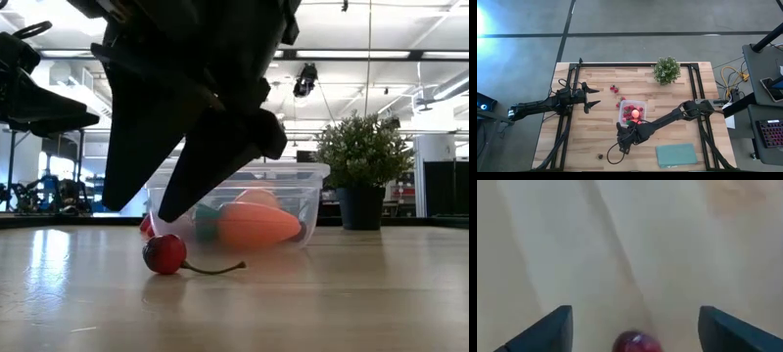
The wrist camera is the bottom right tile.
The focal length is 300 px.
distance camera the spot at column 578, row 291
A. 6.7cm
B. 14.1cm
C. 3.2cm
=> B.
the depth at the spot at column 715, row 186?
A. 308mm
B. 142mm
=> B.
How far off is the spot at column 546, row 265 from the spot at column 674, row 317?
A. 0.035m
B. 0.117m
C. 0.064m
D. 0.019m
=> C.
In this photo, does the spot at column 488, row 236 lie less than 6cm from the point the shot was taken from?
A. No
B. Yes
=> A.
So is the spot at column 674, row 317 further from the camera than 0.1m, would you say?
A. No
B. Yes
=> B.
